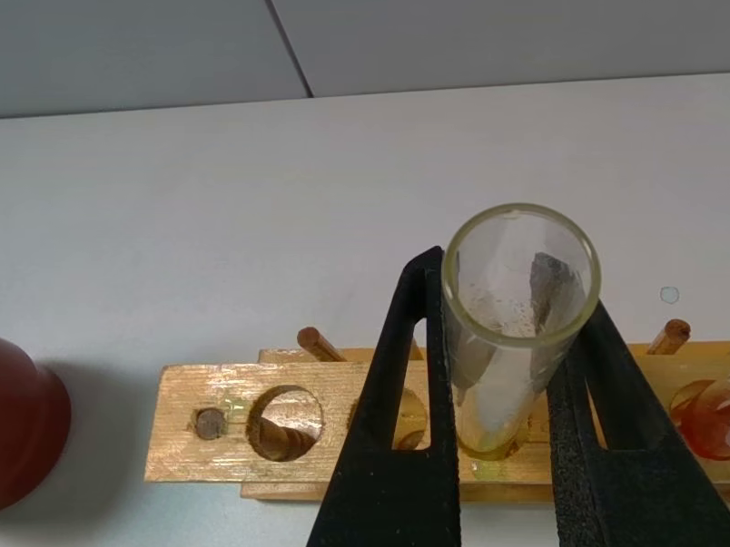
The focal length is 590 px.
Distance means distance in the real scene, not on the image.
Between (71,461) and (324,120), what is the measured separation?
0.701 feet

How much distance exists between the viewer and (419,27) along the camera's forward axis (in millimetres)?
294

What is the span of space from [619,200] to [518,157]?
5.7cm

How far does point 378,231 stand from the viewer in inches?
11.81

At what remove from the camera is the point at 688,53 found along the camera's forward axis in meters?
0.286

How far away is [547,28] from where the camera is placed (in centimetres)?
28.4

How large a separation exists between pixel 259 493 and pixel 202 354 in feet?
0.259

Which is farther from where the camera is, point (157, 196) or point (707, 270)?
point (157, 196)

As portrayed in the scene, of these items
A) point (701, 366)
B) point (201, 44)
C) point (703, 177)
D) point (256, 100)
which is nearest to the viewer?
point (701, 366)

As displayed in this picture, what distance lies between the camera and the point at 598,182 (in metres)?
0.283

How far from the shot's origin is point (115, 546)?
10.28 inches

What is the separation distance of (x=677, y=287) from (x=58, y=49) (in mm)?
341

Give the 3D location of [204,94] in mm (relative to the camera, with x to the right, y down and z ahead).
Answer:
(-92, -104, 359)

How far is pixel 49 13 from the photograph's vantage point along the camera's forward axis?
0.315 meters

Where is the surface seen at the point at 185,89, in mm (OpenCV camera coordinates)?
(-101, -106, 356)

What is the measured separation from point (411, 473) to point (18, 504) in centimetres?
26.7

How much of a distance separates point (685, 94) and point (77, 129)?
1.160 feet

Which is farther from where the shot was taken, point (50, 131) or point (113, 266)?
point (50, 131)

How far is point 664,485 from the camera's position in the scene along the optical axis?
0.230 feet

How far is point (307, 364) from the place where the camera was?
179mm

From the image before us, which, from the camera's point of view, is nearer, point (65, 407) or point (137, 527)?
point (137, 527)

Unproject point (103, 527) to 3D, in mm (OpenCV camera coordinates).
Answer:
(-112, 110, 266)

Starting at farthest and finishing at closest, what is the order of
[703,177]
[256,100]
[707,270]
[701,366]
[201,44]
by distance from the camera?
[256,100] > [201,44] > [703,177] > [707,270] > [701,366]
